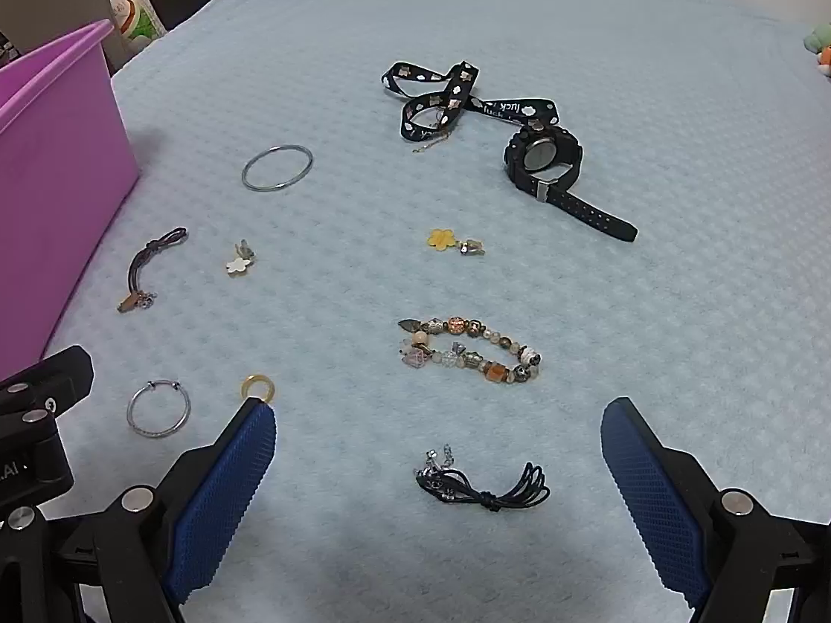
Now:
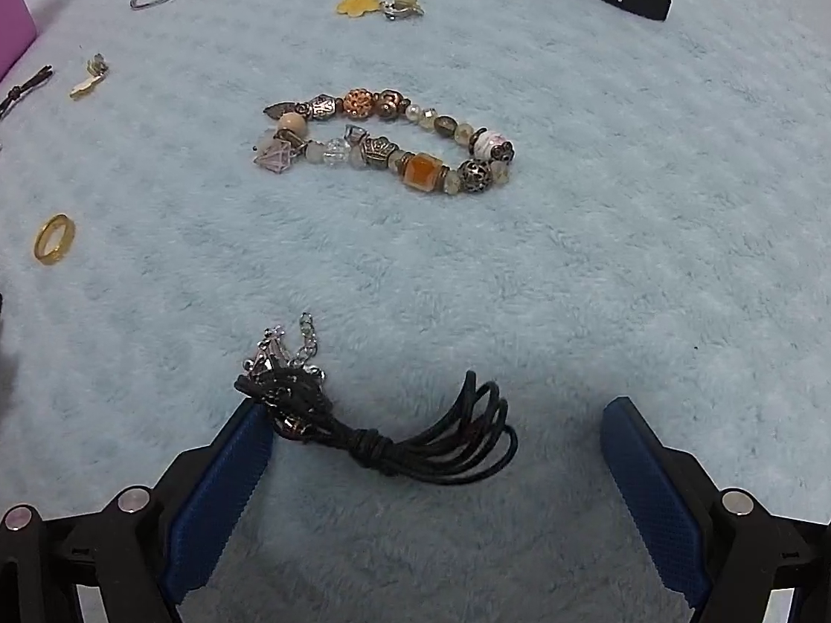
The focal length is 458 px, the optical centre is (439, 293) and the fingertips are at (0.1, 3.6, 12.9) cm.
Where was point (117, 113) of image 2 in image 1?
[279, 300]
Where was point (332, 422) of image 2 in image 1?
[470, 490]
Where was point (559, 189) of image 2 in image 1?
[562, 380]
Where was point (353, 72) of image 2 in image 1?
[446, 298]
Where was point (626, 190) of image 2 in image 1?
[597, 376]
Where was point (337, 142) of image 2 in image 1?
[449, 352]
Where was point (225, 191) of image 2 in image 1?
[386, 377]
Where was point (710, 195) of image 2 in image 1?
[643, 373]
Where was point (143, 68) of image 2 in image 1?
[287, 262]
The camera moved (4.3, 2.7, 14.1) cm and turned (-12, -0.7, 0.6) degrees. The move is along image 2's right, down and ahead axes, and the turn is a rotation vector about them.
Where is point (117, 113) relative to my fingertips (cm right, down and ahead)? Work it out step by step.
In image 1: (279, 300)
Lens distortion: too large to triangulate
Estimated depth ≈ 16.5 cm
Right of the camera ≈ -15.3 cm
Down from the camera ≈ -8.6 cm
From the fingertips = (right, down, depth) − fingertips = (-15.3, -8.6, 16.5) − (0.1, 3.6, 12.9) = (-15.4, -12.2, 3.6) cm
Between the fingers? no
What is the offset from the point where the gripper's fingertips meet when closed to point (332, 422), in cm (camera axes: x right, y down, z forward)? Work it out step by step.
In image 1: (470, 490)
Lens distortion: small
Corrected for the turn = (470, 490) rotated by (12, 0.7, -0.6) degrees = (475, 384)
Parallax in x = 475 − 332 = 143 px
Pixels from centre = 475 − 439 = 36 px
Depth = (focal length × move right − pixels from centre × move ahead) / parallax = (458 × 4.3 − 36 × 14.1) / 143 = (1969.4 − 507.6) / 143 = 1461.8 / 143 = 10.2 cm
Right of the camera ≈ -2.5 cm
Down from the camera ≈ 3.0 cm
From the fingertips = (right, down, depth) − fingertips = (-2.5, 3.0, 10.2) − (0.1, 3.6, 12.9) = (-2.6, -0.6, -2.7) cm
Between the fingers? maybe
